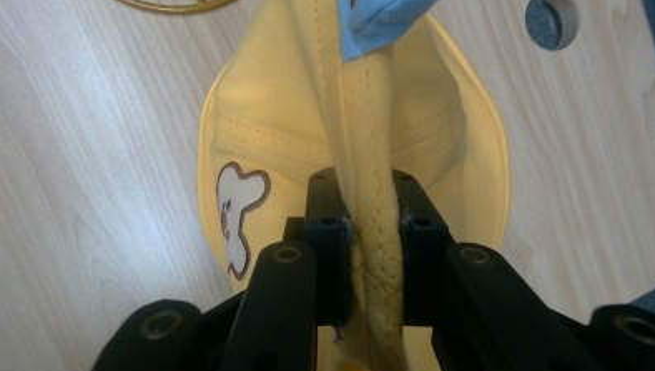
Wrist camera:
How far away does the hat at (363,133) sit from the point where this was shot, in m?
About 0.082 metres
How far away does pixel (428,173) sit from the point where this was shot, in m?
About 0.150 metres
How far away does pixel (586,118) sit from the point where this was shot, in m?
About 0.306 metres
How far away does pixel (411,152) sit from the point where this was shot, in m?
About 0.142 metres
How far away does pixel (30,59) sit from the point where this was shot, in m?
About 0.230 metres
How far away does pixel (552,207) sit from the point where this was shot, in m?
About 0.304 metres
